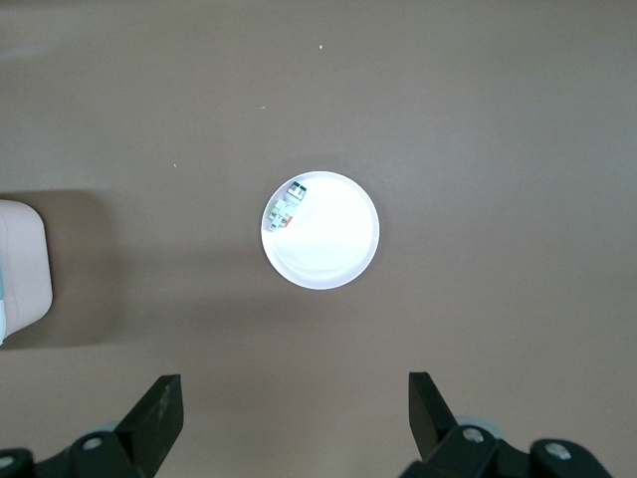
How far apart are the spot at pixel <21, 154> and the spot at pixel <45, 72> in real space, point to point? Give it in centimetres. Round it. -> 14
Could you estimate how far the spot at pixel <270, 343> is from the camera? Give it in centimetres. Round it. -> 64
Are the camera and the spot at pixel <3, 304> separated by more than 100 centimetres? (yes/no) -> no
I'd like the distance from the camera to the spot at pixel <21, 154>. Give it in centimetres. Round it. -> 61
